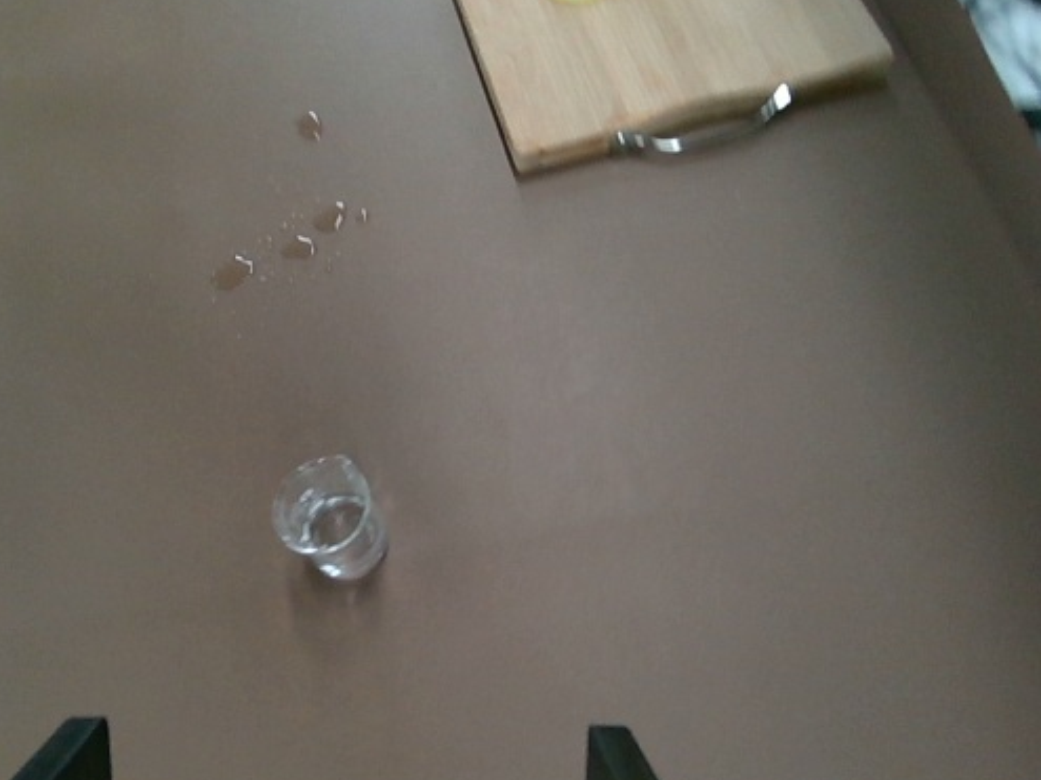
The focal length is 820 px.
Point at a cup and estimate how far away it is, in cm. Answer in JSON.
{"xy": [327, 516], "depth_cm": 45.2}
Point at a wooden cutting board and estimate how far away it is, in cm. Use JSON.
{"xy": [686, 47], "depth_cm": 52.3}
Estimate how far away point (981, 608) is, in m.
0.38
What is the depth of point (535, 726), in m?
0.39
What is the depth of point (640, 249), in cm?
48.9
